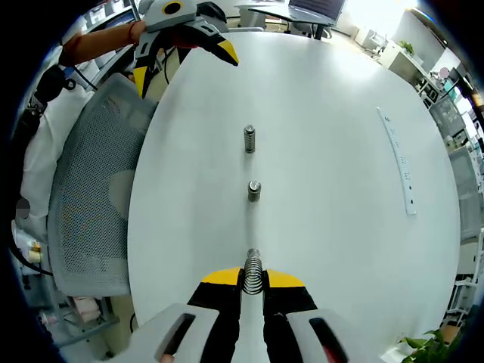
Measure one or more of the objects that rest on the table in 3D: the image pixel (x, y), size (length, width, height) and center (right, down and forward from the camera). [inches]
metal screw: [254, 187], [0.6, 0.5, 2.3], [0.6, 0.6, 8.1] in
metal screw: [249, 131], [0.6, 0.5, 2.3], [0.4, -2.3, 9.1] in

